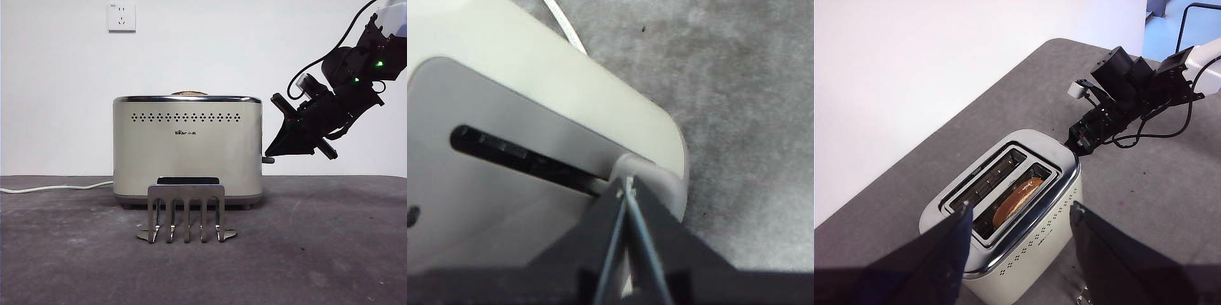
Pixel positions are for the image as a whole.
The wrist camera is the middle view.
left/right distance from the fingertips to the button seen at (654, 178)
Right by 0.009 m.
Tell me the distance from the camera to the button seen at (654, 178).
0.155 m.
